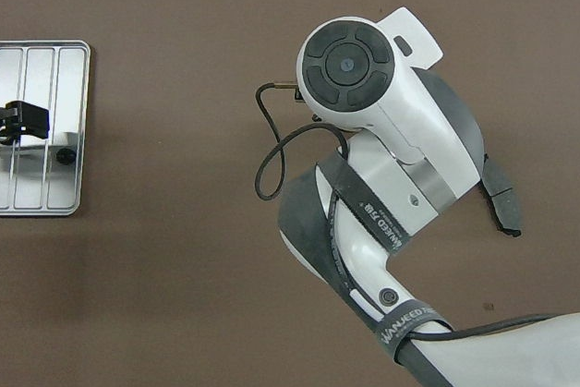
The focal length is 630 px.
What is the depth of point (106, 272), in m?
0.847
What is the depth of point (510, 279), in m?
0.854
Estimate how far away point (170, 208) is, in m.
0.861
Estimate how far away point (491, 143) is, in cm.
88.5
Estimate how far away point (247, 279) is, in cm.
85.2
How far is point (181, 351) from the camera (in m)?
0.839
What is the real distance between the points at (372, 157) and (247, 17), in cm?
47.0
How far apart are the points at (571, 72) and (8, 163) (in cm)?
78.6
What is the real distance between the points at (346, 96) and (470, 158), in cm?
11.5
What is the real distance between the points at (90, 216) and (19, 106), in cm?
18.3
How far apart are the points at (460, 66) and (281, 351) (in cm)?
45.9
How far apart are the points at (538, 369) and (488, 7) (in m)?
0.602
